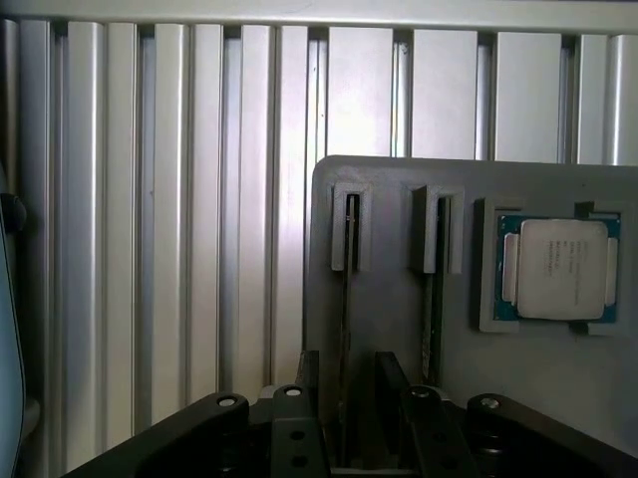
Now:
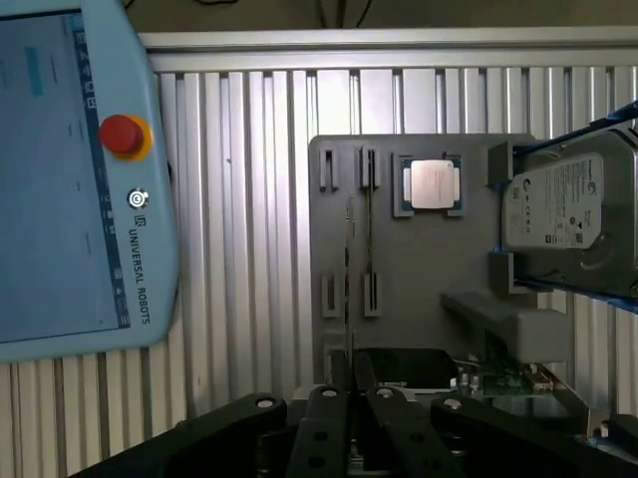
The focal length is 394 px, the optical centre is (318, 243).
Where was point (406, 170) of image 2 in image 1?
[509, 239]
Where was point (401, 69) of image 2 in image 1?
[494, 32]
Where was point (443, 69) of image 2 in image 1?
[577, 35]
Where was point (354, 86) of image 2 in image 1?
[399, 60]
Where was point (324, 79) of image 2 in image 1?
[343, 44]
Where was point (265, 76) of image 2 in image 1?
[228, 33]
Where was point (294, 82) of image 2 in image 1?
[284, 46]
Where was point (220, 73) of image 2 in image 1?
[140, 24]
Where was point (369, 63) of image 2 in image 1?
[435, 17]
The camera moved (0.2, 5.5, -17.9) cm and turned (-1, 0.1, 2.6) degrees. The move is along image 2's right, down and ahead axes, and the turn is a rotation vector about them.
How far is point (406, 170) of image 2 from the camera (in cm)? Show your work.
Match in image 1: (509, 239)
Lens distortion: small
With the camera's turn undone = (509, 239) rotated by (1, -0.1, -2.6) degrees = (508, 223)
Disparity in x = 508 − 406 = 102 px
Pixels from centre = 508 − 318 = 190 px
Depth = (focal length × move right − pixels from centre × move ahead) / disparity = (394 × 0.2 − 190 × (-17.9)) / 102 = (78.8 − (-3401)) / 102 = 3479.8 / 102 = 34.1 cm
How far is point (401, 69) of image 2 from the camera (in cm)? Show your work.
Match in image 1: (494, 32)
Lens distortion: small
With the camera's turn undone = (494, 32) rotated by (1, -0.1, -2.6) degrees = (485, 15)
Disparity in x = 485 − 401 = 84 px
Pixels from centre = 485 − 318 = 167 px
Depth = (focal length × move right − pixels from centre × move ahead) / disparity = (394 × 0.2 − 167 × (-17.9)) / 84 = (78.8 − (-2989.3)) / 84 = 3068.1 / 84 = 36.5 cm
